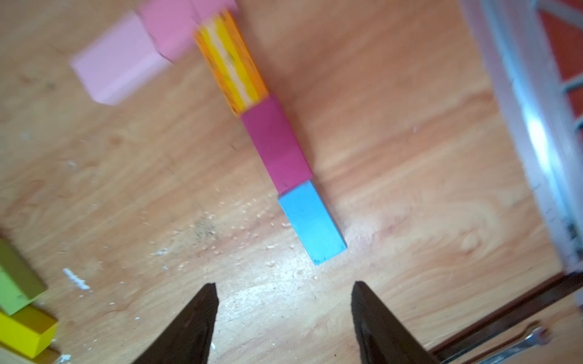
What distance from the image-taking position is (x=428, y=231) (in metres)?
0.16

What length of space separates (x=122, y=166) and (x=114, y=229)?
0.05 m

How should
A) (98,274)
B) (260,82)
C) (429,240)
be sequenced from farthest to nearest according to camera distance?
(98,274) > (429,240) > (260,82)

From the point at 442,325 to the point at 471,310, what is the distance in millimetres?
26

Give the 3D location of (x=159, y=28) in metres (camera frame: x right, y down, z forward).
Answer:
(-0.083, -0.092, 0.134)

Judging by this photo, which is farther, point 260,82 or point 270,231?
point 270,231

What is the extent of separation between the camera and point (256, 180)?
16.5 centimetres

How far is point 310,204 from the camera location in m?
0.15

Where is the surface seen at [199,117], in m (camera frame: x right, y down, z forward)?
(-0.067, -0.044, 0.159)

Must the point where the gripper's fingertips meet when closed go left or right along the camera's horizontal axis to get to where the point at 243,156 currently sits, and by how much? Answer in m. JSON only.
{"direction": "left", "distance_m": 0.034}

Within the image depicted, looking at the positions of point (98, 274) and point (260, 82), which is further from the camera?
point (98, 274)

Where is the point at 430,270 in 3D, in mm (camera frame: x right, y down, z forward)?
(118, 70, 166)

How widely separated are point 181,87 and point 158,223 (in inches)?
4.23

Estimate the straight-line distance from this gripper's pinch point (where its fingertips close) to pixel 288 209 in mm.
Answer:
63

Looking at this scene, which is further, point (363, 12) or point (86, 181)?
point (86, 181)

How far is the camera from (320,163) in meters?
0.16

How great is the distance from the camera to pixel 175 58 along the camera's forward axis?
0.15 m

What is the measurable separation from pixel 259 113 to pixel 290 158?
35 mm

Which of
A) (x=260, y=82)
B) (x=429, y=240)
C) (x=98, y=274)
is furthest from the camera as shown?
(x=98, y=274)

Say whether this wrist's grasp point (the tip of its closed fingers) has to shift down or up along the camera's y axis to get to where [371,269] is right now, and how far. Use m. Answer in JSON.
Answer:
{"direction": "down", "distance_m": 0.020}

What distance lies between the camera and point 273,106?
13.9cm

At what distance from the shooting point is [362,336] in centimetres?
8.6

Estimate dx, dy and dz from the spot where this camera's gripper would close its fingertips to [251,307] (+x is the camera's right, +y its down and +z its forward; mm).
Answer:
(-31, 57, 88)

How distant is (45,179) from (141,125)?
103 millimetres

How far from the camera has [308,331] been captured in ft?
0.60

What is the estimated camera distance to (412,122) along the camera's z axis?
15.0 cm

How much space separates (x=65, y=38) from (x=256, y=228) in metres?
0.20
